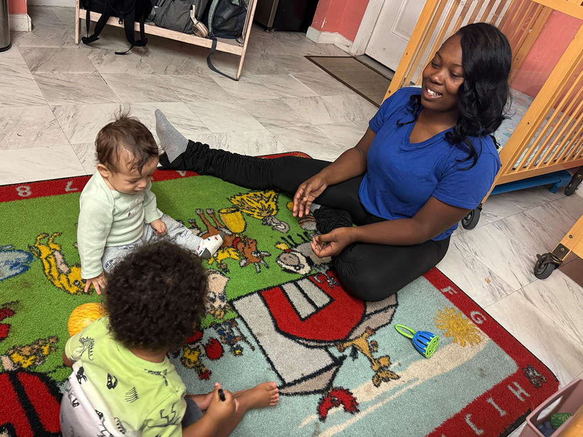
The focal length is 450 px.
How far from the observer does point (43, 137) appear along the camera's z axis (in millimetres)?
1791

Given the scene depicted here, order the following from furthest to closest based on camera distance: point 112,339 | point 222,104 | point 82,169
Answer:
point 222,104, point 82,169, point 112,339

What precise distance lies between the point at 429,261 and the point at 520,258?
2.46 feet

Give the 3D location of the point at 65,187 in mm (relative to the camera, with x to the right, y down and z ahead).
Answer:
(-788, -109, 1565)

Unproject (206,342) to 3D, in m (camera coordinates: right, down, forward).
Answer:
(-0.23, 0.34, 1.23)

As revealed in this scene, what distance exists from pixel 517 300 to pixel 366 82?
6.99 feet

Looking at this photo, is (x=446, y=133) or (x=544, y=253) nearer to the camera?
(x=446, y=133)

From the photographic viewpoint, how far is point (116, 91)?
225 centimetres

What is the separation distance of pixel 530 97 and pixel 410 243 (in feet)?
5.55

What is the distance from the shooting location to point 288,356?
4.19ft

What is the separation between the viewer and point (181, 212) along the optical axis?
1631 millimetres

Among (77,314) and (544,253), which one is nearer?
(77,314)

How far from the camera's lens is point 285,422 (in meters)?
1.12

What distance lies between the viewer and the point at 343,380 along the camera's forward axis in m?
1.27

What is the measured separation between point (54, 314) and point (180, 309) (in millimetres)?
579

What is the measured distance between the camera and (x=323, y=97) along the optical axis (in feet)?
9.73

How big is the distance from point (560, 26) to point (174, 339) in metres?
2.51

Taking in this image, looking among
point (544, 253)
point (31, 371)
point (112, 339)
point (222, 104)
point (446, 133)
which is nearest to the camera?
point (112, 339)

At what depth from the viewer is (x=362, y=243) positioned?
1529mm

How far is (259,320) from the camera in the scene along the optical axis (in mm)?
1341

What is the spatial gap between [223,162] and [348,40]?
2560mm

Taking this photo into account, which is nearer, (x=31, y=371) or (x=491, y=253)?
(x=31, y=371)

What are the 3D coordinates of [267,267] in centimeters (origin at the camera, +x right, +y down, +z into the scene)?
(-8, 17, 154)
